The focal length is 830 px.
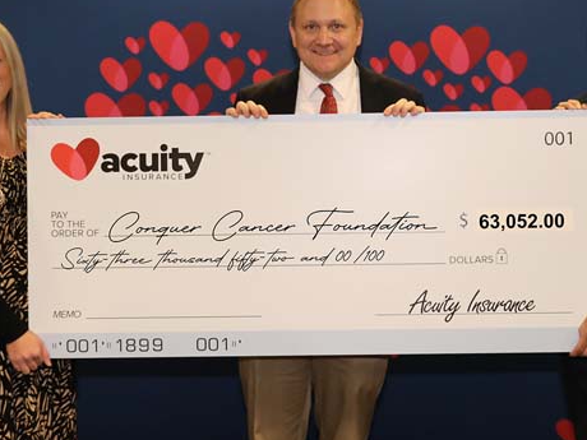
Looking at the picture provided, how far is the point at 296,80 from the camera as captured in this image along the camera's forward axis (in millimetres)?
2498

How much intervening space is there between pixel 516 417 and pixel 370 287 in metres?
1.39

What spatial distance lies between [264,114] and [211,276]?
478 mm

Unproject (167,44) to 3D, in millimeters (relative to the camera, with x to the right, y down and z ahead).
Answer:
(-474, -665, 3141)

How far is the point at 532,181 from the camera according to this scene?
2.28 metres

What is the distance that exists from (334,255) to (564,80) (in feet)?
4.51

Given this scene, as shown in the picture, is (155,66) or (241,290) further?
(155,66)

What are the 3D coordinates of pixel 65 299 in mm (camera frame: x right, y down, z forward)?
(-628, 218, 2324)

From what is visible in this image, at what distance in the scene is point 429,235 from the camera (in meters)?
2.33

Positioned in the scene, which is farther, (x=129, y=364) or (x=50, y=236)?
(x=129, y=364)

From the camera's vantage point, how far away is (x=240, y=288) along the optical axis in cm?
235

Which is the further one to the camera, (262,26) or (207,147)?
(262,26)

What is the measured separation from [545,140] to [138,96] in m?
1.58

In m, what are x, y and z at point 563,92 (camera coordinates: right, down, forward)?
(1.04, -0.49, 3.15)

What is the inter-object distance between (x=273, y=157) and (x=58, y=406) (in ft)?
3.07

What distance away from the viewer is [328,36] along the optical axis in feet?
7.70

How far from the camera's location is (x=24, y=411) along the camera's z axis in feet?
7.64

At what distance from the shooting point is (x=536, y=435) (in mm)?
3379

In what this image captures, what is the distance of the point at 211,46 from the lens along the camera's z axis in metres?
3.15

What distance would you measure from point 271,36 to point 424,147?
1087mm

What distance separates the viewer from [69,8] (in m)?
3.09
